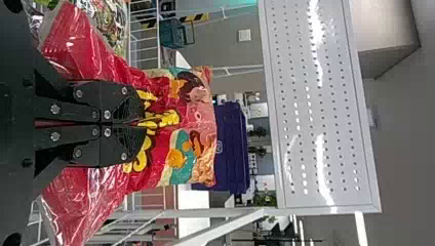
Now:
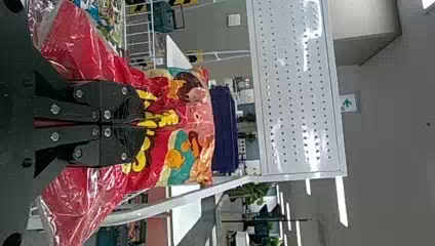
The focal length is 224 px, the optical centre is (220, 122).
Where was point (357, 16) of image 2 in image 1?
[372, 30]
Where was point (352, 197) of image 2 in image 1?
[372, 218]
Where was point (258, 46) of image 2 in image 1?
[272, 61]
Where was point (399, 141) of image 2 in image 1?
[424, 160]
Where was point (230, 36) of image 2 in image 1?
[240, 52]
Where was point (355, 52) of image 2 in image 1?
[370, 66]
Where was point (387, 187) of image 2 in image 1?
[412, 209]
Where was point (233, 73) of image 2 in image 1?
[243, 88]
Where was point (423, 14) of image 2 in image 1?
out of view
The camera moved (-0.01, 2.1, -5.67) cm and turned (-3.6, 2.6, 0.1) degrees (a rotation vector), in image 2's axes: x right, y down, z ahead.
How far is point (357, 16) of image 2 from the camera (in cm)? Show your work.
In image 1: (372, 30)
Lens distortion: small
Corrected for the turn = (372, 30) rotated by (3.6, -2.6, -0.1) degrees = (361, 16)
Disparity in x = 361 - 357 = 4 px, too small to triangulate
Depth ≈ 213.3 cm
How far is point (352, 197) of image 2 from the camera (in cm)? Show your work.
In image 1: (372, 218)
Lens distortion: small
Corrected for the turn = (372, 218) rotated by (3.6, -2.6, -0.1) degrees = (354, 199)
Disparity in x = 354 - 352 = 2 px, too small to triangulate
Depth ≈ 325.1 cm
